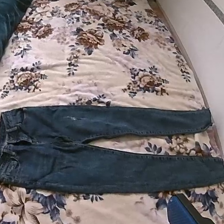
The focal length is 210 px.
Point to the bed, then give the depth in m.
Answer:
(106, 54), 1.060 m

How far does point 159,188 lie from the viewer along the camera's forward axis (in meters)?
0.701

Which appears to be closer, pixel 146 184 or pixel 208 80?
pixel 146 184

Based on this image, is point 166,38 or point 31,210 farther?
point 166,38

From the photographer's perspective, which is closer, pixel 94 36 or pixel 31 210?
pixel 31 210

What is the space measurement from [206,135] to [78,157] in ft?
1.782

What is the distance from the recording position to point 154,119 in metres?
0.864

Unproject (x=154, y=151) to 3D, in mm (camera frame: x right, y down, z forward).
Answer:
(163, 145, 788)

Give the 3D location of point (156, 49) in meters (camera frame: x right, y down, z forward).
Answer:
(0.249, -0.341, 1.131)

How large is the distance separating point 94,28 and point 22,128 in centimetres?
71.7

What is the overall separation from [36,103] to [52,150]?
23.3 centimetres

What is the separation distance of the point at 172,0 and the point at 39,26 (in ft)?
3.051

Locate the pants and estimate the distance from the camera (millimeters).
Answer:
(106, 154), 761 millimeters

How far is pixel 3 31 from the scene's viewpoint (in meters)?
1.004

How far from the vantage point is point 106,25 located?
1.199m

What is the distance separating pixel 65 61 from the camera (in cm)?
100.8

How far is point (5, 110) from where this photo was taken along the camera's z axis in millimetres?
825

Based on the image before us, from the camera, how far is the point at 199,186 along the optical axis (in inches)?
28.34

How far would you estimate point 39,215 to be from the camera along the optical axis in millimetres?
607
